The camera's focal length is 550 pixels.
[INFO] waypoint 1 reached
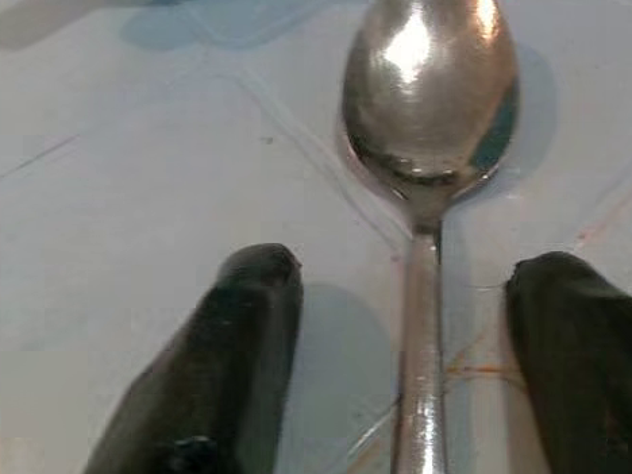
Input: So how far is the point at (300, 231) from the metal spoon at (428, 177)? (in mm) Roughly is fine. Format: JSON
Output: {"result_mm": 33}
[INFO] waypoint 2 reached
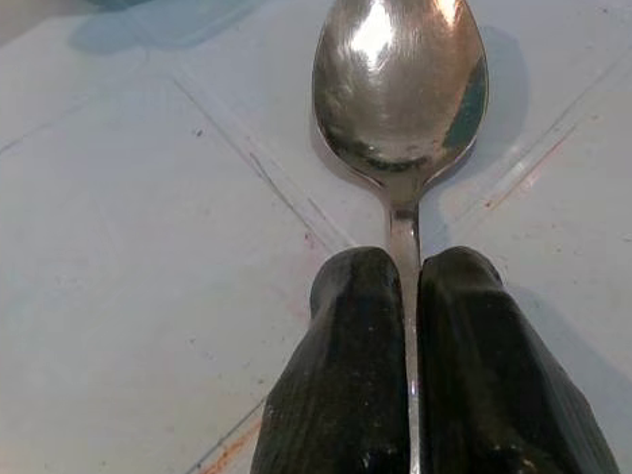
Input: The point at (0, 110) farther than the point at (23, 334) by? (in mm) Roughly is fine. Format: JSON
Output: {"result_mm": 48}
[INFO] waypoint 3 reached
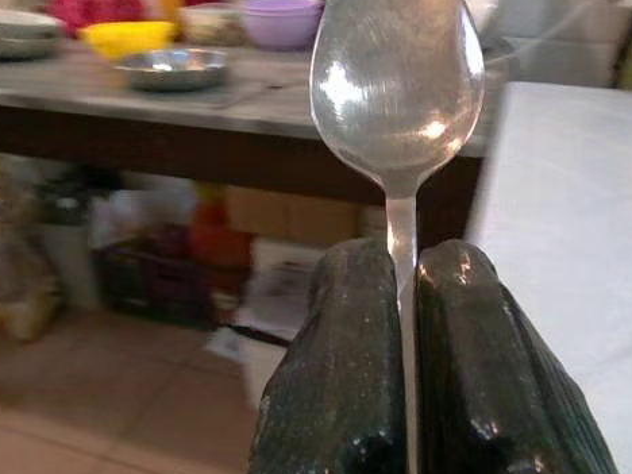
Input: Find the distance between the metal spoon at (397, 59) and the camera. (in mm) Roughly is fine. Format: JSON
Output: {"result_mm": 119}
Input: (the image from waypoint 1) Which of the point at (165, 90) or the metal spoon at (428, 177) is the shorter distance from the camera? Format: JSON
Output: {"result": "metal spoon at (428, 177)"}
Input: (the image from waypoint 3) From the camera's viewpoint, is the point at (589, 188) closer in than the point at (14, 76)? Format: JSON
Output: {"result": true}
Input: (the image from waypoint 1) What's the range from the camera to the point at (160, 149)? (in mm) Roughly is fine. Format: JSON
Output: {"result_mm": 135}
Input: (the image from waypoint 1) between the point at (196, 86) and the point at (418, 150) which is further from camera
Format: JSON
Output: {"result": "point at (196, 86)"}
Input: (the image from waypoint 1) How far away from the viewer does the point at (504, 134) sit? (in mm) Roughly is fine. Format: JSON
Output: {"result_mm": 126}
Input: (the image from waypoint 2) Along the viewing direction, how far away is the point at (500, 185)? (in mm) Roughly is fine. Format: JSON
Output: {"result_mm": 119}
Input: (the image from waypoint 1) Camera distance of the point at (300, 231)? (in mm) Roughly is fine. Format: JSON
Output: {"result_mm": 117}
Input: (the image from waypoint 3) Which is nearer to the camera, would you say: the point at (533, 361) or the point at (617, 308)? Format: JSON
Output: {"result": "point at (533, 361)"}
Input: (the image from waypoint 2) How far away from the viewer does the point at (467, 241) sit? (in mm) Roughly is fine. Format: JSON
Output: {"result_mm": 113}
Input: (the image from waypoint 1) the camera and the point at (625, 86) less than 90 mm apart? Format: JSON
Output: {"result": false}
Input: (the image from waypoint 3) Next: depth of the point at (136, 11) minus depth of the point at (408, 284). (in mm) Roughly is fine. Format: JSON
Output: {"result_mm": 954}
